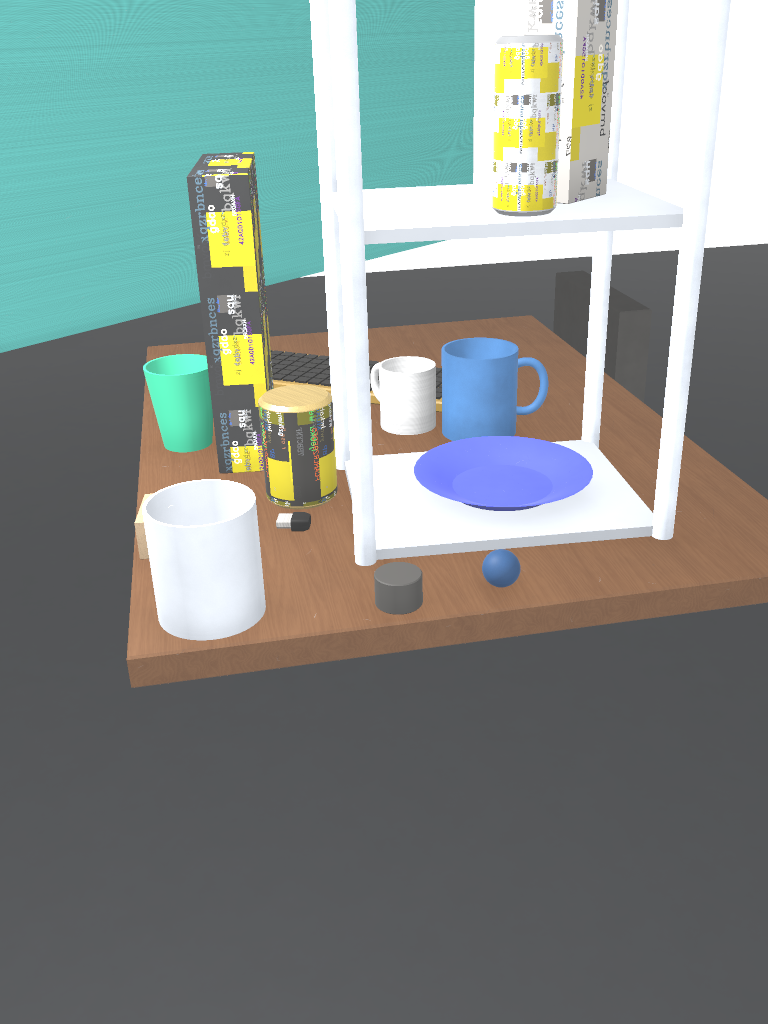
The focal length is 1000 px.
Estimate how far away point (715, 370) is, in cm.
381.9
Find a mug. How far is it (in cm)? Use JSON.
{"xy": [484, 388], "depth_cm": 112.6}
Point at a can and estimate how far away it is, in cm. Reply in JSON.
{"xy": [526, 124], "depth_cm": 78.9}
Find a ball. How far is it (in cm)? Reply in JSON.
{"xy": [501, 568], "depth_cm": 84.5}
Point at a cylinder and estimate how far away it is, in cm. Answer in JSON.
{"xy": [398, 588], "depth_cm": 81.7}
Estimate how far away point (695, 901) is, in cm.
153.6
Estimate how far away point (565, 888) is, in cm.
156.7
